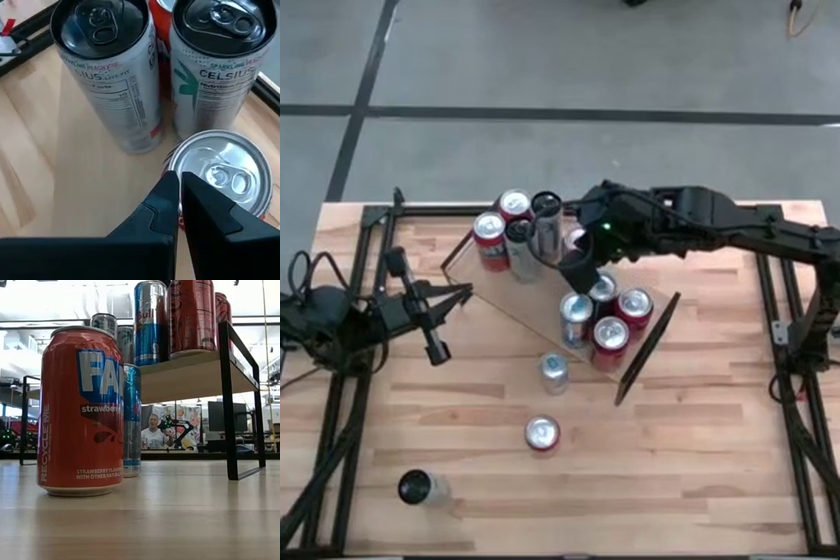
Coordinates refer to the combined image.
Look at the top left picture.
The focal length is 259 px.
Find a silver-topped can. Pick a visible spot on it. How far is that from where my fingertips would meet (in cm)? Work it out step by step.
Where the fingertips would meet: pixel (184, 184), depth ≈ 10.9 cm
Silver-topped can: pixel (225, 174), depth ≈ 13.6 cm
Forward = object depth − fingertip depth = 13.6 − 10.9 = 2.7 cm
Right of the fingertips ≈ 2.4 cm
Down from the fingertips ≈ 0.0 cm
Distance = √(forward² + right² + down²) = √(2.7² + 2.4² + 0.0²) = 3.6 cm
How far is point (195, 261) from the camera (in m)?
0.083
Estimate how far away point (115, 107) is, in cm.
17.3
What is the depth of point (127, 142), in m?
0.238
